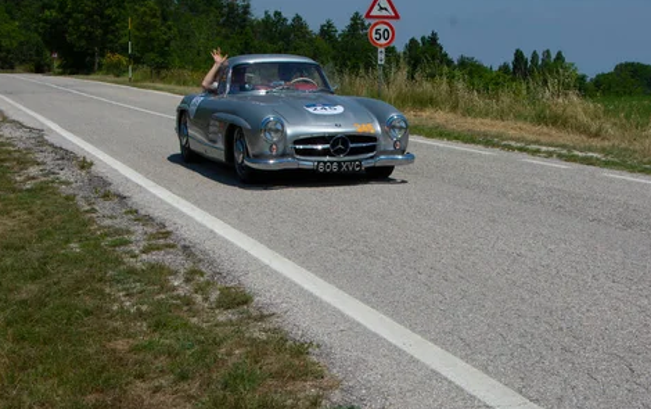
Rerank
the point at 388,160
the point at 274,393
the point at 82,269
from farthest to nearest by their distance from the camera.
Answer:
the point at 388,160 → the point at 82,269 → the point at 274,393

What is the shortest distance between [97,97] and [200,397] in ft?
76.2

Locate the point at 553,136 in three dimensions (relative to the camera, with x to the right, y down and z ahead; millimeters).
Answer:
(4004, -1193, 15313)

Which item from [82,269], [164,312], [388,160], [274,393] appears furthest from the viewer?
[388,160]

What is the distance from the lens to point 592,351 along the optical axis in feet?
13.0

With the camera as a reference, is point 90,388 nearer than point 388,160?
Yes

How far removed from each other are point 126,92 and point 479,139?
1843 centimetres

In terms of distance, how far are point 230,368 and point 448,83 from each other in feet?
55.4

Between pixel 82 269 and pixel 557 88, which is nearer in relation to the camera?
pixel 82 269

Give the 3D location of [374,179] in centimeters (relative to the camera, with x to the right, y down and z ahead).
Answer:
(53, -27, 944)

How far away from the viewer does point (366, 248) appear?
19.9 feet

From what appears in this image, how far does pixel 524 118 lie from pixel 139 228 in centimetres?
1180

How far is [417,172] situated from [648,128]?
28.1ft

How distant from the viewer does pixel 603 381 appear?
3.60 m

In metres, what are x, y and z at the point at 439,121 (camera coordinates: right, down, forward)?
(2.29, -1.67, 17.47)

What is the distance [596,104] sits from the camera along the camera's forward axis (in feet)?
54.5

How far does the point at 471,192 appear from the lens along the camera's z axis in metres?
8.54

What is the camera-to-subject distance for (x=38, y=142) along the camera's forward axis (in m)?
12.6

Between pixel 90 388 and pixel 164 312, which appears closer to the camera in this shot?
pixel 90 388

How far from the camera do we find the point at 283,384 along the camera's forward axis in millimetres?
3583

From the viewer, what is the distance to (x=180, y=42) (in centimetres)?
7634

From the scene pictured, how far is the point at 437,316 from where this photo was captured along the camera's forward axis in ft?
14.8

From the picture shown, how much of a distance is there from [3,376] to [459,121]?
1450 cm
